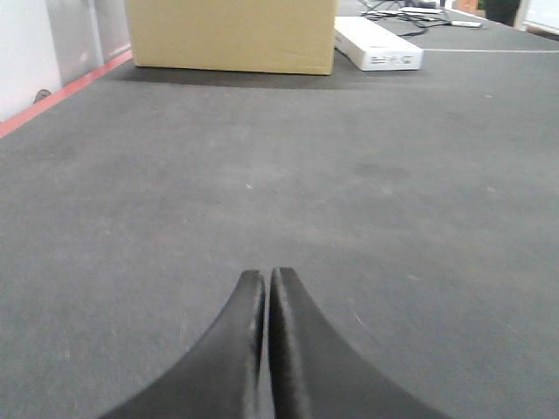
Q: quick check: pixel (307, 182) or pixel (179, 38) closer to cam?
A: pixel (307, 182)
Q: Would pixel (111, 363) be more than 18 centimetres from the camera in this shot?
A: yes
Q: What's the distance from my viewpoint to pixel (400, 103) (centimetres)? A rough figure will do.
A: about 80 centimetres
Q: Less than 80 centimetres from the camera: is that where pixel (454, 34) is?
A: no
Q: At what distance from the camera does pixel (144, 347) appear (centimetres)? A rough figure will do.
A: about 30 centimetres
